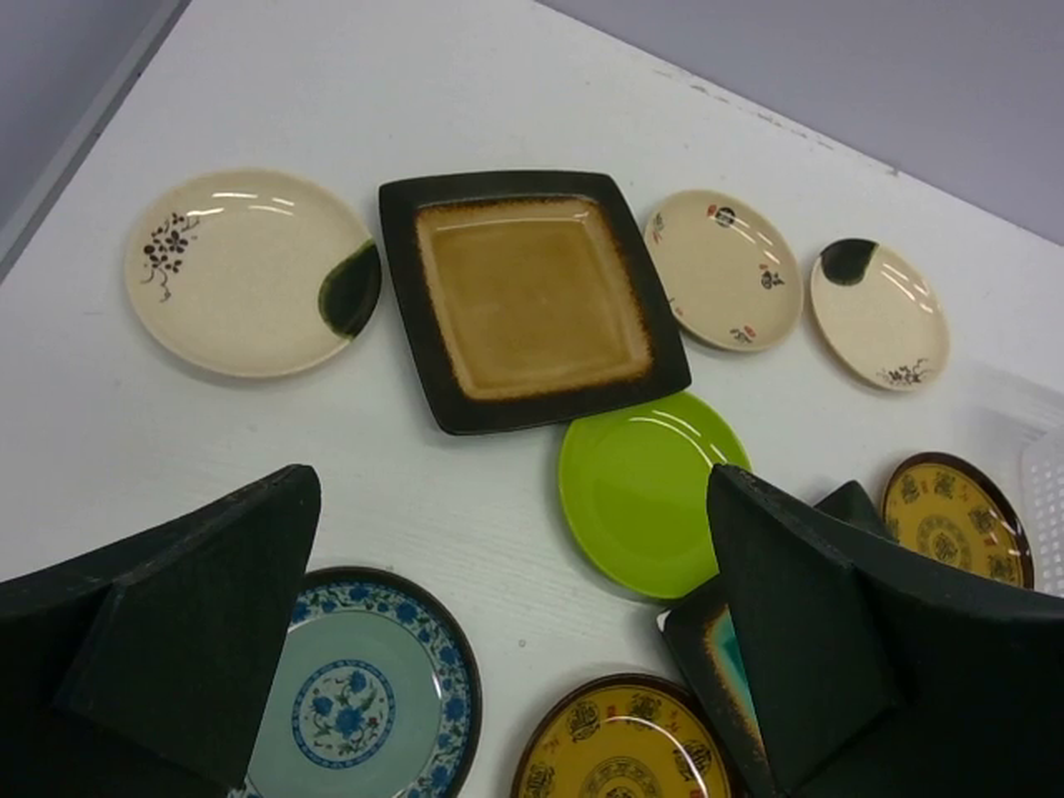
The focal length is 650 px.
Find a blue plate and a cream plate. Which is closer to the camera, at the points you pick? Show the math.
Blue plate: pixel (371, 715), depth ≈ 34.9 cm
Cream plate: pixel (253, 270), depth ≈ 41.3 cm
Compare the depths: 34.9 < 41.3
Closer to the camera: blue plate
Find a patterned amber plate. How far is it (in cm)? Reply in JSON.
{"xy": [948, 514], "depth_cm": 52.5}
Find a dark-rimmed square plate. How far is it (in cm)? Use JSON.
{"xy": [537, 316], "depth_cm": 46.6}
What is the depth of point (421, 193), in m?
0.452
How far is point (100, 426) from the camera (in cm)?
36.0
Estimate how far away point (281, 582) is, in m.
0.129
